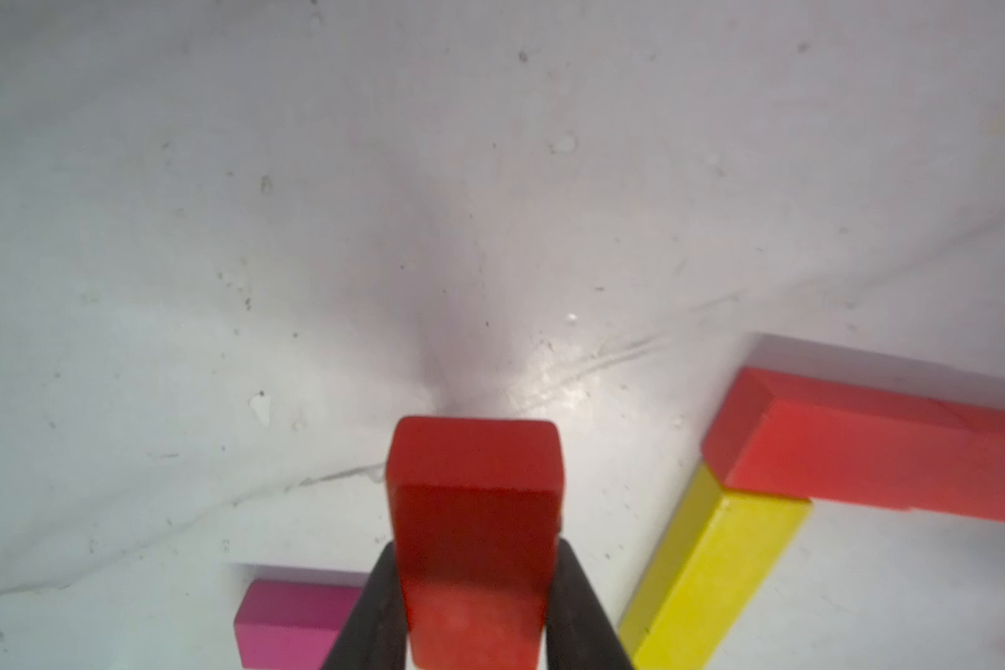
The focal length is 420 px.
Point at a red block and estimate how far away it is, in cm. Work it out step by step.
Pixel: (474, 476)
Edges: (395, 544), (556, 549)
Apparent span = sqrt((556 - 395)**2 + (549 - 544)**2) = 161 px
True span ~ 2.9 cm
Depth = focal length * true span / apparent span = 420 * 2.9 / 161 = 7.6 cm
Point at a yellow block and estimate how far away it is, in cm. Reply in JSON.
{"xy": [728, 536], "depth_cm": 12.8}
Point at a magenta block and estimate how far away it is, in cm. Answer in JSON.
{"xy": [291, 616], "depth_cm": 14.8}
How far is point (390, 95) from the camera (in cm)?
8.9
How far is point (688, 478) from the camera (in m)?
0.138
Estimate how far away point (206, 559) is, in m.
0.152
